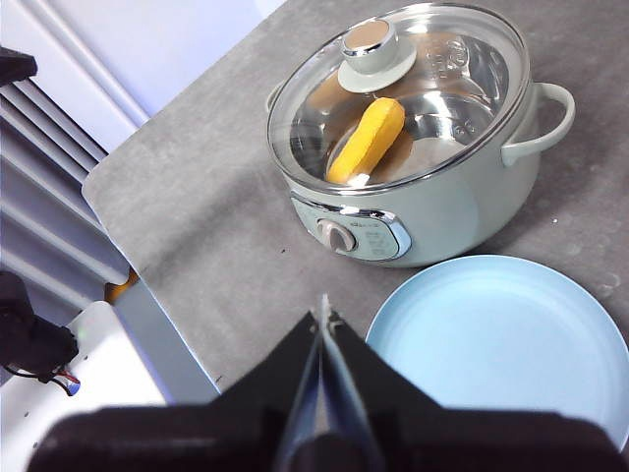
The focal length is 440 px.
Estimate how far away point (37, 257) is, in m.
1.53
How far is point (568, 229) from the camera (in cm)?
40.6
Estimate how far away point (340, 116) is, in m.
0.50
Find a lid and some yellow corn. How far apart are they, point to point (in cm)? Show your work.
Lid: pixel (450, 61), depth ~ 45.5 cm
Yellow corn: pixel (380, 125), depth ~ 46.1 cm
Gap across the image ~ 9.5 cm
Depth gap = 46.1 - 45.5 = 0.6 cm
Total distance = sqrt(gap across the image**2 + depth gap**2) = sqrt(9.5**2 + 0.6**2) = 9.5 cm
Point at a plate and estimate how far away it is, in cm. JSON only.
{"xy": [487, 331], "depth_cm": 37.6}
